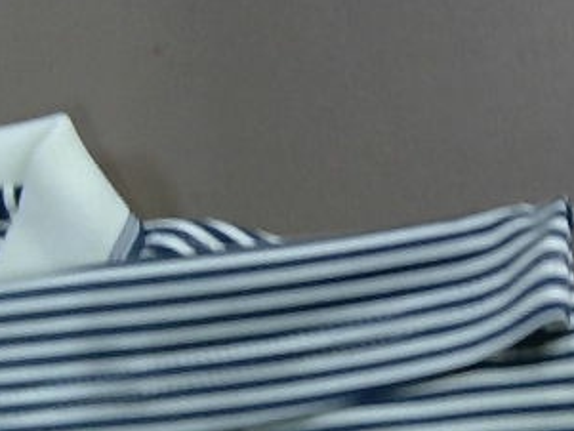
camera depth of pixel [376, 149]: 25cm
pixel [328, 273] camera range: 23cm
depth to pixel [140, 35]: 28cm
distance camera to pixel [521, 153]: 24cm
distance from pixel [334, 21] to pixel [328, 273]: 8cm
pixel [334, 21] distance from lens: 27cm
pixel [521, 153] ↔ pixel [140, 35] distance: 12cm
